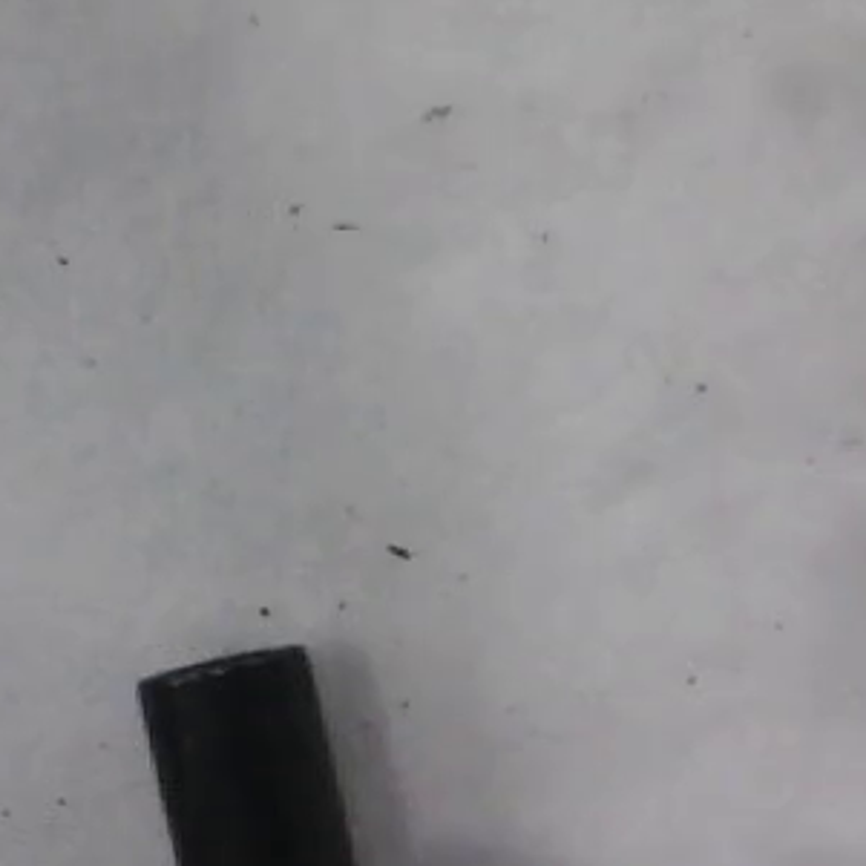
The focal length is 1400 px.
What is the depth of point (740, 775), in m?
0.152
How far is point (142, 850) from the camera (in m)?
0.157
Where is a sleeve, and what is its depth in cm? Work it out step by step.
Pixel: (254, 815)
Edge pixels: (175, 848), (343, 809)
Apparent span = √((343 − 175)² + (848 − 809)²) = 172 px
Actual span ≈ 1.7 cm
Distance from the camera = focal length × actual span ÷ apparent span = 1400 × 1.7 ÷ 172 = 13.8 cm
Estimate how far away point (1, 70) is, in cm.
15.1
